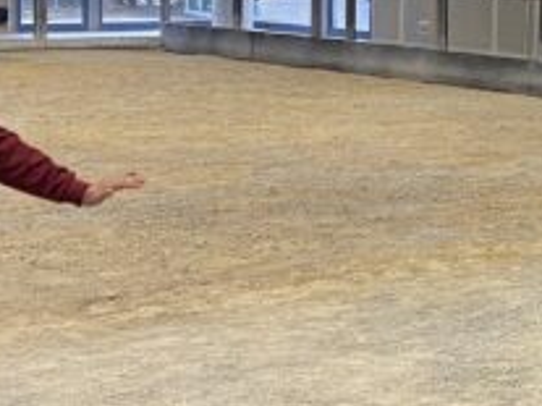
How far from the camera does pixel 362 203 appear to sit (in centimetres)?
1124

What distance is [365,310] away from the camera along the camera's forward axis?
26.4ft

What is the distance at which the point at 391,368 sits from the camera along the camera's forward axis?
6.96 m

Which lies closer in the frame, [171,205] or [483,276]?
[483,276]

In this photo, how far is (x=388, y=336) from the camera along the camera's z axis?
7520mm

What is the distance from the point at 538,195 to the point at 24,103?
22.6 feet

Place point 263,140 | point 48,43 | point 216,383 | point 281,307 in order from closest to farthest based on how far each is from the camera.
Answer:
point 216,383
point 281,307
point 263,140
point 48,43

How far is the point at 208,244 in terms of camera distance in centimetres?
977

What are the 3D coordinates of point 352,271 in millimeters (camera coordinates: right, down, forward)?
(397, 332, 9046)

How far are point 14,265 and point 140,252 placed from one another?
0.70 metres

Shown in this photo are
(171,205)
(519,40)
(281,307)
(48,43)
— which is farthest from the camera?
(48,43)

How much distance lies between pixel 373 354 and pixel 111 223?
3.52 m

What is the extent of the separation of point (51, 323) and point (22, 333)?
238mm

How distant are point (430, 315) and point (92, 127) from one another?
310 inches

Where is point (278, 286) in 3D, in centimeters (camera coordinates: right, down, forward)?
(4, 39, 865)

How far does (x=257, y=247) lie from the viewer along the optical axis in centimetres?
969

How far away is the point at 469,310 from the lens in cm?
805

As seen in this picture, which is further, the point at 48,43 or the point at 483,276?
the point at 48,43

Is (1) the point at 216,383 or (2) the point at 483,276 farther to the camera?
(2) the point at 483,276

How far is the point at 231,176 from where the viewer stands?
12.3 m

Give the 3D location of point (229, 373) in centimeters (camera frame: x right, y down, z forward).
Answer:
(-15, 63, 687)

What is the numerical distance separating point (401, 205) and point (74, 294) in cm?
318

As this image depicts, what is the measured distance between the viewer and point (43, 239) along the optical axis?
9.89 m
